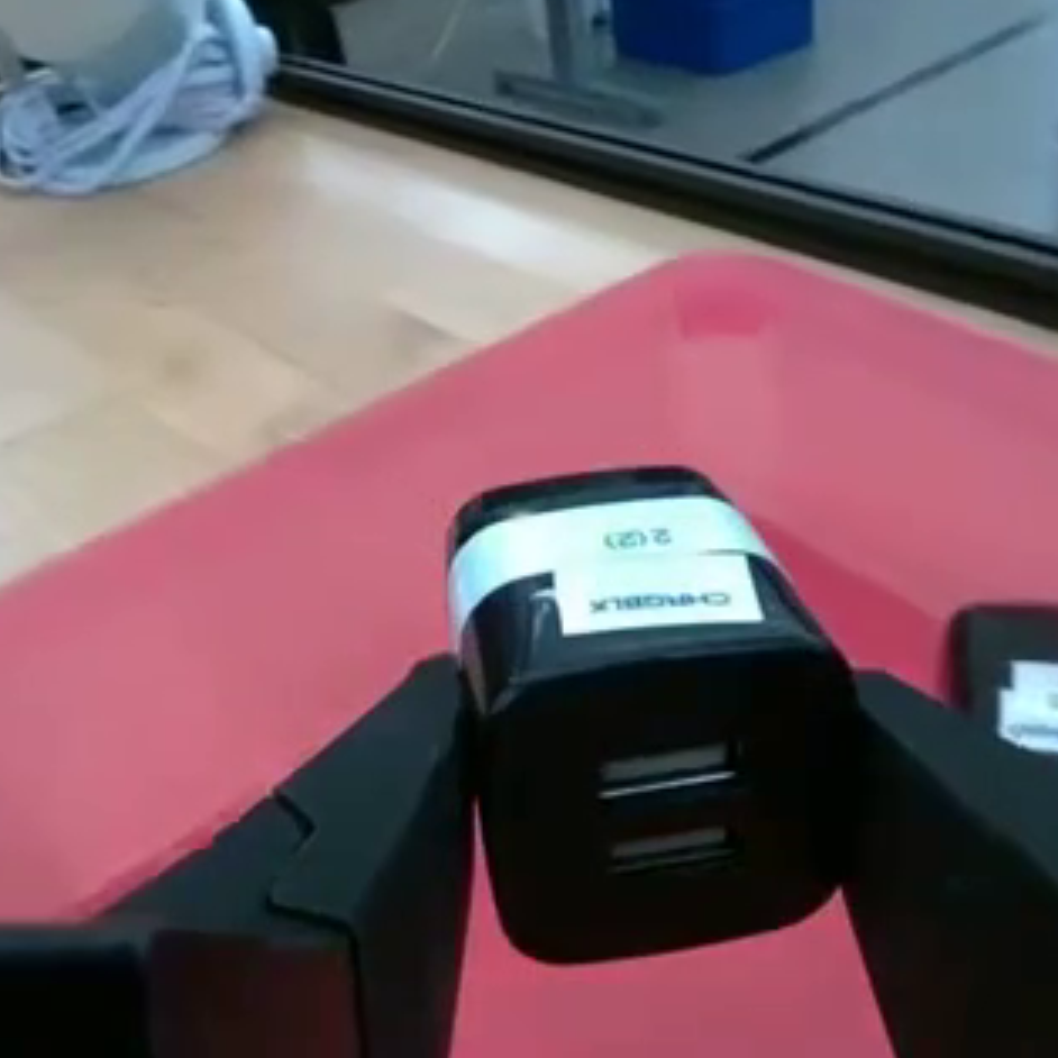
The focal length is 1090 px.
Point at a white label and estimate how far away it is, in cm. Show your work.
Pixel: (662, 594)
Edges: (557, 600), (752, 585)
Apparent size = sqrt((752 - 557)**2 + (600 - 585)**2) = 196 px
Real size ~ 1.7 cm
Depth = focal length * real size / apparent size = 1090 * 1.7 / 196 = 9.5 cm
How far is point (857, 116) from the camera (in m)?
2.751
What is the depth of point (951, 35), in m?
3.139
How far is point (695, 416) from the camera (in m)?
0.265
